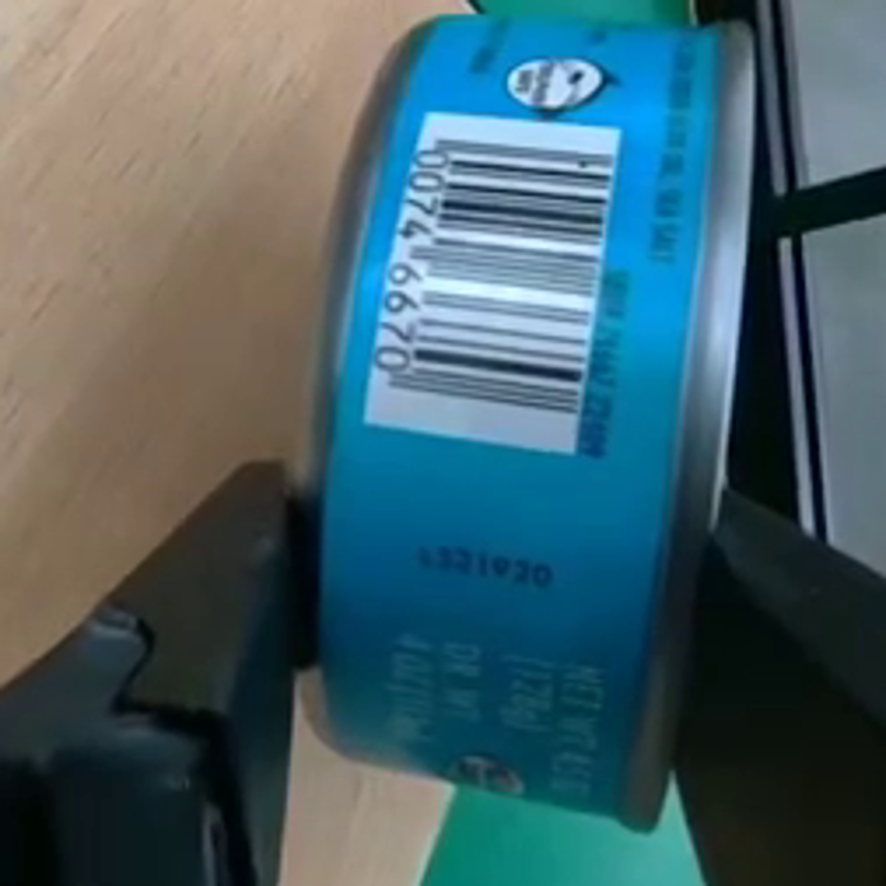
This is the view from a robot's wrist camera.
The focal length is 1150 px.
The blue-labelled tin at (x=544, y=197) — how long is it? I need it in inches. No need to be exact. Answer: 3
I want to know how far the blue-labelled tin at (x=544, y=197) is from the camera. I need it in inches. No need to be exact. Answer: 4
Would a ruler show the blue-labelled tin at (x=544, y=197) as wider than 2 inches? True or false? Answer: False
